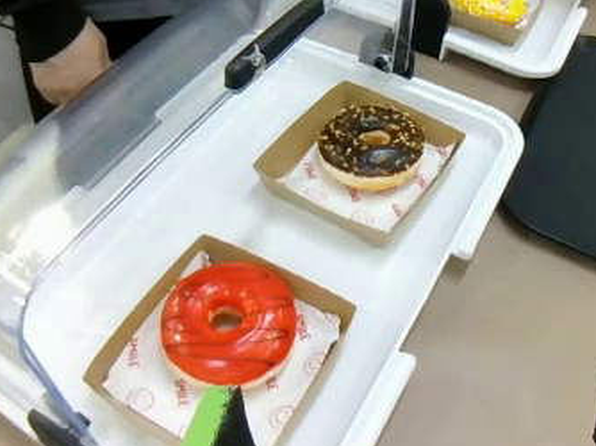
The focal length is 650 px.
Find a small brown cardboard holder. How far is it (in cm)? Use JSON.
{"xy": [286, 150], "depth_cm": 54.7}
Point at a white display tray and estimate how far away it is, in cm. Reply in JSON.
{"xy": [204, 189], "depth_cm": 53.2}
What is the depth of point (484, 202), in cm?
53.3
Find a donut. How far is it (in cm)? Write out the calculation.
Pixel: (231, 311)
Endpoints: (161, 324), (297, 324)
Size in pixels = 297 − 161 = 136 px
Physical size ≈ 9.2 cm
Distance from the camera = focal length × physical size ÷ size in pixels = 650 × 9.2 ÷ 136 = 44.0 cm
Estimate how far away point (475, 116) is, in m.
0.606
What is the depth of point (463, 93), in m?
0.666
